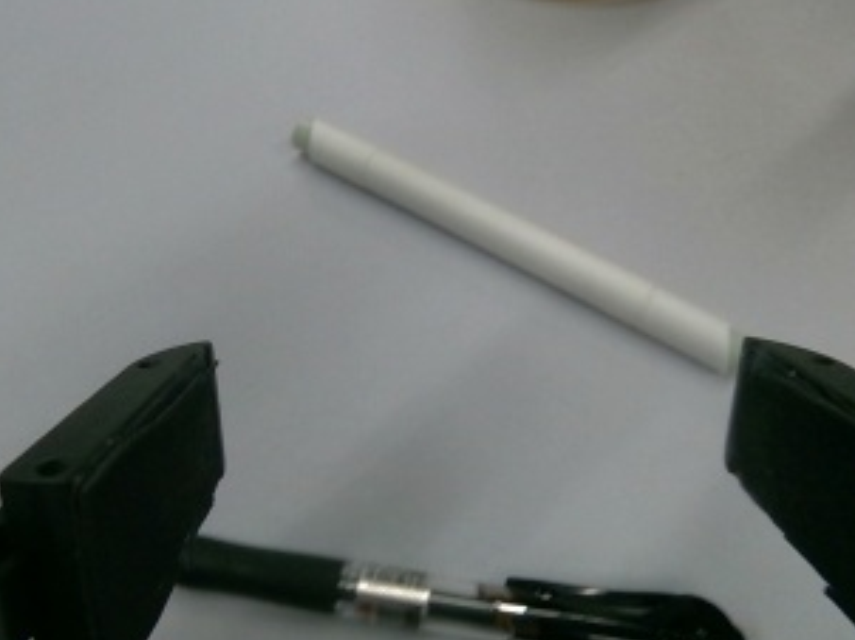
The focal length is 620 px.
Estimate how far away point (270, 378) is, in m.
0.162
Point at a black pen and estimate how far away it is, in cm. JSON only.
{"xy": [666, 632], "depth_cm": 12.6}
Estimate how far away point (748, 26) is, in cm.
23.2
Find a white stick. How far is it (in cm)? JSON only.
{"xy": [604, 284], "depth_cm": 16.5}
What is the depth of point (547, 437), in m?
0.154
